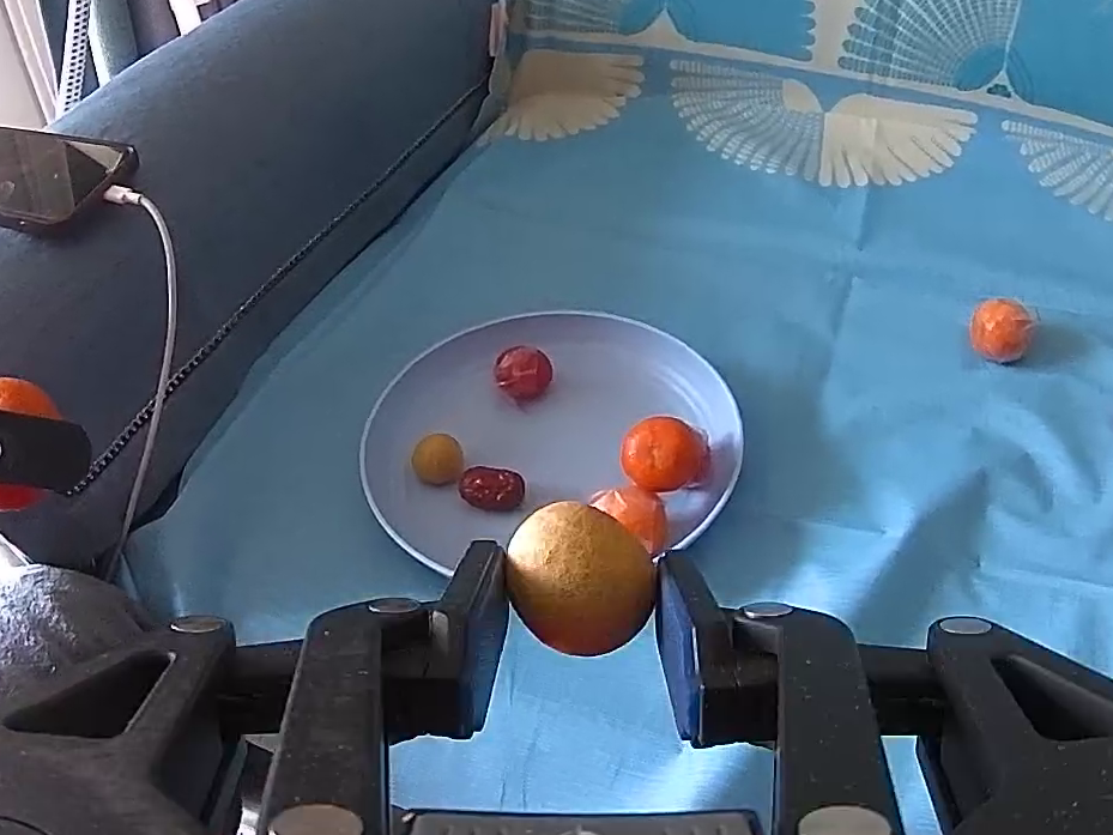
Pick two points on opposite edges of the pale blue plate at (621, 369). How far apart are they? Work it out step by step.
Physical span ≈ 19.4 cm
Opposite edges: (361, 459), (739, 415)
Apparent span = √((739 - 361)² + (459 - 415)²) = 381 px
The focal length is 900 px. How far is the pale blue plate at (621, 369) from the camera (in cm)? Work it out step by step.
Depth = focal length × physical span / apparent span = 900 × 19.4 / 381 = 45.8 cm
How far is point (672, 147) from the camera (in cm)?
70.4
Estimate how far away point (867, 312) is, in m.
0.539
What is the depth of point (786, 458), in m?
0.459
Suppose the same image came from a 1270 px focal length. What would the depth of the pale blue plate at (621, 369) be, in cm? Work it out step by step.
Depth = focal length × physical span / apparent span = 1270 × 19.4 / 381 = 64.7 cm
